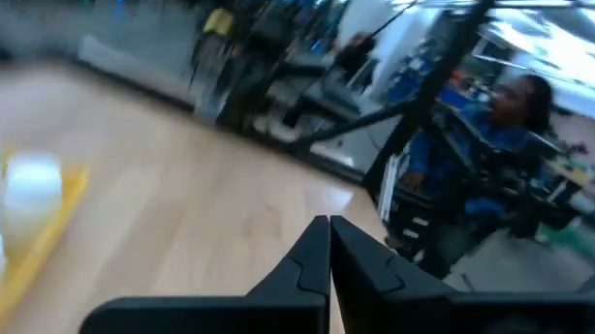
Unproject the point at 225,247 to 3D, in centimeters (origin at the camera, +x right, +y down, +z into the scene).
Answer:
(-9.1, 10.2, 39.5)

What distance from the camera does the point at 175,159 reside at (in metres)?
0.513

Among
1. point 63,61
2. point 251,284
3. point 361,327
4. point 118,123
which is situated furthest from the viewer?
point 63,61

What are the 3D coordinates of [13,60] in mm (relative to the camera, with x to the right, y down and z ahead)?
(-478, -179, 525)

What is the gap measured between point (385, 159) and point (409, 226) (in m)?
0.215

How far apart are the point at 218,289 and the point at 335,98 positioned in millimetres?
1022

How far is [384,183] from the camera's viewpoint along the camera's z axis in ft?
2.398

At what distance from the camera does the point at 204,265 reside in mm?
354

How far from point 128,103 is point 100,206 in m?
0.312

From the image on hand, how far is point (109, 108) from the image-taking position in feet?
1.802

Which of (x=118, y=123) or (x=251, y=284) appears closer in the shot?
(x=251, y=284)

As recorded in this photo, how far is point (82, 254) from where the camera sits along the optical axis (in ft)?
0.980

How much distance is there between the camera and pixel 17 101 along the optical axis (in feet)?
1.481

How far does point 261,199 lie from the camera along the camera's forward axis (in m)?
0.526

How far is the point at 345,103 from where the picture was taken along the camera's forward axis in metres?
1.234

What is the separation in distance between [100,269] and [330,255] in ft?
0.984

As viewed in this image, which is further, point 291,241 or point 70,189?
point 291,241
